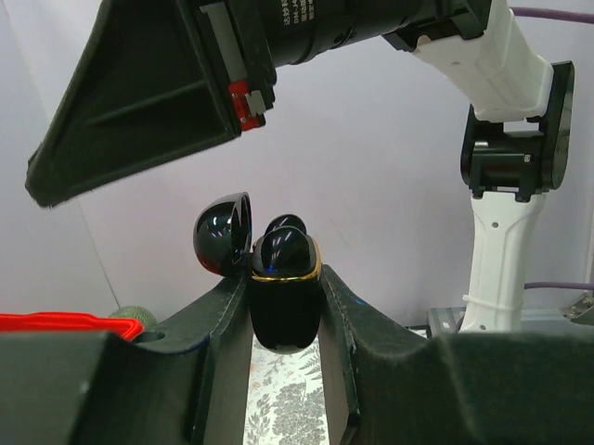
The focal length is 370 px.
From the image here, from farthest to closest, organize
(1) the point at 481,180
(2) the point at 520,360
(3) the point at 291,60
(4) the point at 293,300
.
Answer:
(1) the point at 481,180, (3) the point at 291,60, (4) the point at 293,300, (2) the point at 520,360

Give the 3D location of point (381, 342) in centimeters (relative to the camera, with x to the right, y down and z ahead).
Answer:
(1.8, 2.3, 7.1)

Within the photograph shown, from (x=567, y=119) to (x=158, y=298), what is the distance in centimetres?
85.4

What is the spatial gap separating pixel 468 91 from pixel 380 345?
32.6 centimetres

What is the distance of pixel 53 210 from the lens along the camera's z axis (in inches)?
30.51

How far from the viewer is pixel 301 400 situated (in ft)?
1.982

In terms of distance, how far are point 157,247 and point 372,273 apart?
486mm

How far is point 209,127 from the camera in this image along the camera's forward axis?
149 mm

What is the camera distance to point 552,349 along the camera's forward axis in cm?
3.3

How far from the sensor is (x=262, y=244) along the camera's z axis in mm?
112

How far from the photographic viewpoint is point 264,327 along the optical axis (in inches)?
4.41

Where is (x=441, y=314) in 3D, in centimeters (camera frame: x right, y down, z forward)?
(31.0, 18.2, 74.1)

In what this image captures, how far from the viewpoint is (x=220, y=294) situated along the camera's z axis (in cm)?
10.5

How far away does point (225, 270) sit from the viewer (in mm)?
106

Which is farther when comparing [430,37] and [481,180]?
[481,180]

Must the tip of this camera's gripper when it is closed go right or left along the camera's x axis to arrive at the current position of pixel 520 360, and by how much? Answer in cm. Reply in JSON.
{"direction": "right", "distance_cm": 2.2}

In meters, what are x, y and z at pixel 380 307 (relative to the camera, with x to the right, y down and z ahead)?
(0.194, 0.174, 0.775)

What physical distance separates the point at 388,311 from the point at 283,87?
499 mm

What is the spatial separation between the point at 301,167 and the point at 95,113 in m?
0.571

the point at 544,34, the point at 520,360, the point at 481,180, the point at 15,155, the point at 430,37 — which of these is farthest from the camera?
the point at 15,155

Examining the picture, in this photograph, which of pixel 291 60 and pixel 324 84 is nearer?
pixel 291 60

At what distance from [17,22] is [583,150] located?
1.061 m

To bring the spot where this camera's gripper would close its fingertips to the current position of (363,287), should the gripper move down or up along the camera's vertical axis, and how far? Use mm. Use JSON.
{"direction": "down", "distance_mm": 113}

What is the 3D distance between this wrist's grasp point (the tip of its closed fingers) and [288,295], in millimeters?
43

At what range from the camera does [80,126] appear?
0.138 meters

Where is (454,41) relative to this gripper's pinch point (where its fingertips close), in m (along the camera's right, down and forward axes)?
(0.117, -0.148, 0.104)

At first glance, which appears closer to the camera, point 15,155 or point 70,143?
point 70,143
